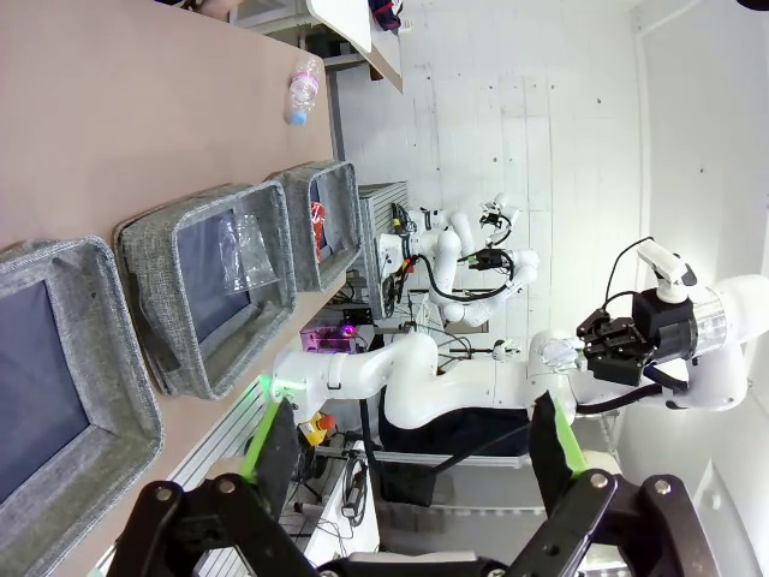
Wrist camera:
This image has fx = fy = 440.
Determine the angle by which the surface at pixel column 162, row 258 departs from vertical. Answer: 4 deg
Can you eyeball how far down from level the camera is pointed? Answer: 13 deg
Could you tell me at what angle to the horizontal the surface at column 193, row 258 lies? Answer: 1 deg
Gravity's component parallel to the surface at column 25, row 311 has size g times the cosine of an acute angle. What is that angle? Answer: 88 deg
